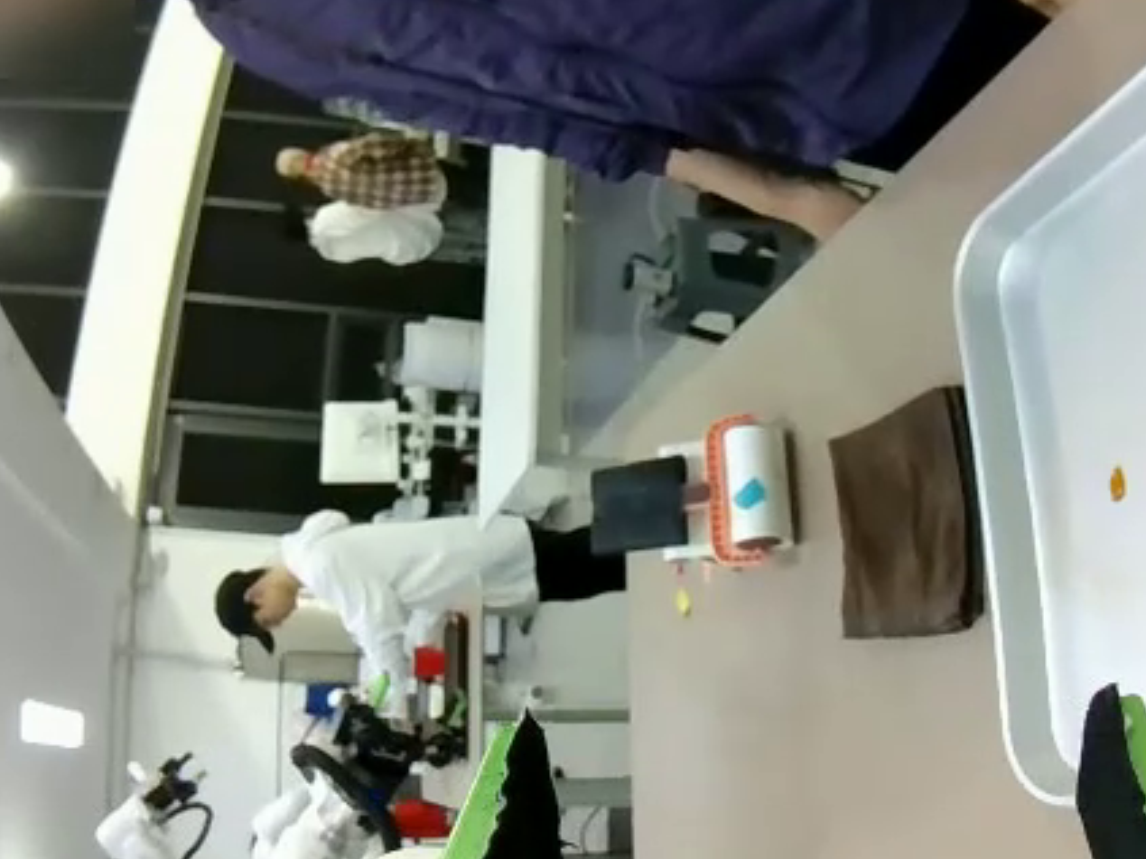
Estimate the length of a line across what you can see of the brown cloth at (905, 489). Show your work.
Actual size ≈ 15.9 cm
Edge pixels: (899, 410), (916, 635)
Size in the image = √((916 - 899)² + (635 - 410)²) = 226 px
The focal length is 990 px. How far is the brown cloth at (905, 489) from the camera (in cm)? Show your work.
Depth = focal length × actual size / size in the image = 990 × 15.9 / 226 = 69.7 cm
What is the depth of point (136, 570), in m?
5.678
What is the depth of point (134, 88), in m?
6.175
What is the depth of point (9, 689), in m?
3.313
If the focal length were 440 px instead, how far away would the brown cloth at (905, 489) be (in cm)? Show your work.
Depth = focal length × actual size / size in the image = 440 × 15.9 / 226 = 31.0 cm
